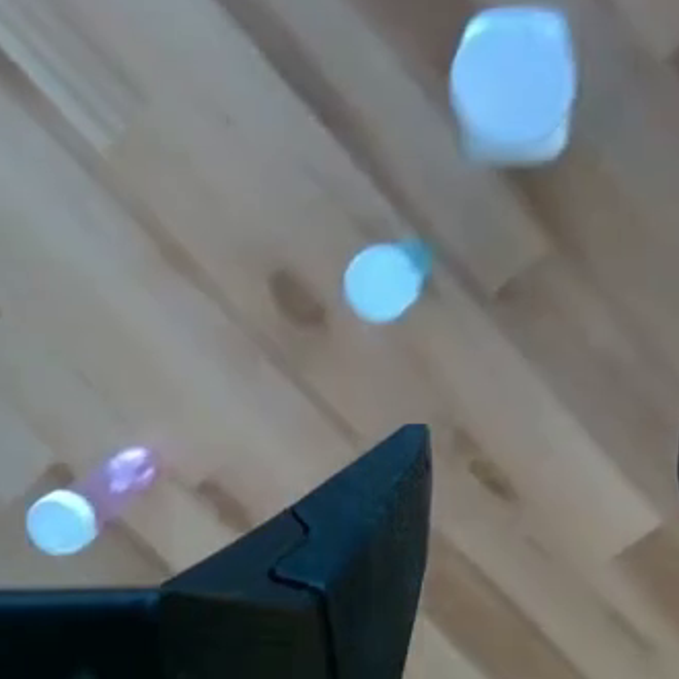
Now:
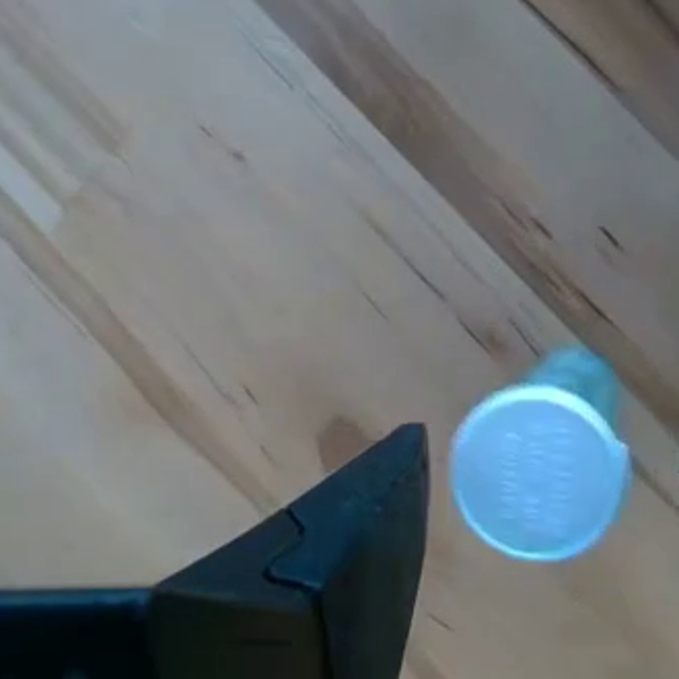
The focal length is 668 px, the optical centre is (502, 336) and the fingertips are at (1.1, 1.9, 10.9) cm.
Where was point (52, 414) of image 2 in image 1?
[102, 264]
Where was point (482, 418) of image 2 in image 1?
[359, 259]
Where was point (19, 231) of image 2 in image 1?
[79, 147]
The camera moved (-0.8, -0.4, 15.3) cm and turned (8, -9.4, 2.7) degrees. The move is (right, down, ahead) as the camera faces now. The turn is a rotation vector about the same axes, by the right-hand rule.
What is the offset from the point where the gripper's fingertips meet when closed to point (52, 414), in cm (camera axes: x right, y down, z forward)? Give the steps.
Same point in image 1: (102, 264)
Lens distortion: small
Corrected for the turn = (102, 264) rotated by (-8, 9.4, -2.7) degrees = (239, 375)
Disparity in x = 239 - 52 = 187 px
Pixels from centre = 239 - 502 = -263 px
Depth = (focal length × move right - pixels from centre × move ahead) / disparity = (668 × (-0.8) - (-263) × 15.3) / 187 = (-534.4 - (-4023.9)) / 187 = 3489.5 / 187 = 18.7 cm
Right of the camera ≈ -12.8 cm
Down from the camera ≈ 2.2 cm
From the fingertips = (right, down, depth) - fingertips = (-12.8, 2.2, 18.7) - (1.1, 1.9, 10.9) = (-13.9, 0.3, 7.8) cm
Would the fingertips close on that exact spot? no
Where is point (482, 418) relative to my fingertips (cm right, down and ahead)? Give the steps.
Same point in image 1: (359, 259)
Lens distortion: small
Corrected for the turn = (359, 259) rotated by (-8, 9.4, -2.7) degrees = (470, 358)
Disparity in y = 358 - 418 = -60 px
Pixels from centre = 358 - 336 = 22 px
Depth = (focal length × move down - pixels from centre × move ahead) / disparity = (668 × (-0.4) - 22 × 15.3) / (-60) = (-267.2 - 336.6) / (-60) = -603.8 / (-60) = 10.1 cm
Right of the camera = (x - centre x) × depth / focal length = (482 - 502) × 10.1 / 668 = -0.3 cm
Down from the camera = (y - centre y) × depth / focal length = (418 - 336) × 10.1 / 668 = 1.2 cm
From the fingertips = (right, down, depth) - fingertips = (-0.3, 1.2, 10.1) - (1.1, 1.9, 10.9) = (-1.4, -0.7, -0.8) cm
Would the fingertips close on that exact spot? yes
